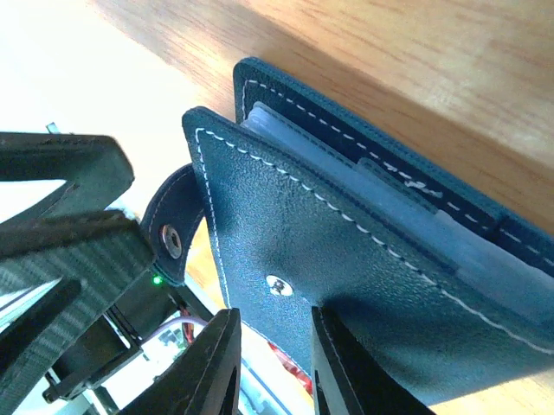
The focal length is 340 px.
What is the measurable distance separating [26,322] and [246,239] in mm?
51

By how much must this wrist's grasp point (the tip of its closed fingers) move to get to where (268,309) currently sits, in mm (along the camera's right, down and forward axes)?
(-2, 1, 16)

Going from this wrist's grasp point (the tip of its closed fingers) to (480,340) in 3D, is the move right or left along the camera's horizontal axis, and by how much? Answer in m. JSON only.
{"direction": "right", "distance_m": 0.031}

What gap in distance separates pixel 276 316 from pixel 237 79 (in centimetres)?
7.4

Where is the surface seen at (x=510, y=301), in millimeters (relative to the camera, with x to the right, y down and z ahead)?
(33, 14, 47)

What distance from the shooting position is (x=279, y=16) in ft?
0.200

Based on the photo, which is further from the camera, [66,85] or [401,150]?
[66,85]

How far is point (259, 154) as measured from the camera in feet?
0.201

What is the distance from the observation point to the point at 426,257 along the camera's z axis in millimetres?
49

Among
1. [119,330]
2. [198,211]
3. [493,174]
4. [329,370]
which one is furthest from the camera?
[119,330]

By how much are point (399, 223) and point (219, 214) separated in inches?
1.87

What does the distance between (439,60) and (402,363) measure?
61 millimetres

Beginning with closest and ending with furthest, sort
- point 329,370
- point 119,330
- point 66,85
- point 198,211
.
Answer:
point 329,370 → point 198,211 → point 66,85 → point 119,330

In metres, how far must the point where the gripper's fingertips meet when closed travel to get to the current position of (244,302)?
0.029

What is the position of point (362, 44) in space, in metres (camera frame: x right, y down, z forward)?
(0.013, -0.025, 0.052)

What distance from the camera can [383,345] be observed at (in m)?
0.074

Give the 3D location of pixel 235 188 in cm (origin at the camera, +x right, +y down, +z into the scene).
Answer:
(-0.8, -0.4, 7.3)

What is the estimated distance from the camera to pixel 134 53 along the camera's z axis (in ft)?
0.384

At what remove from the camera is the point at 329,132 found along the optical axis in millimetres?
63

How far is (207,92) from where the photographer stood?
96 millimetres

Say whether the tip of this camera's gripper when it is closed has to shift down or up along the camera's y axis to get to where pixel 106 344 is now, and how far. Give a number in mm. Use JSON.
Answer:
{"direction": "down", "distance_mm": 105}

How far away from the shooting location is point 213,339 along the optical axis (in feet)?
0.241

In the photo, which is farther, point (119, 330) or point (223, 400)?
point (119, 330)

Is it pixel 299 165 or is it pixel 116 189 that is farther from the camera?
pixel 116 189

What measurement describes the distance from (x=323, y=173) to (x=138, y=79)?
0.102m

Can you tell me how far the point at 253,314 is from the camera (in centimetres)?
12.6

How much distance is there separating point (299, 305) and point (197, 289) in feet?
0.906
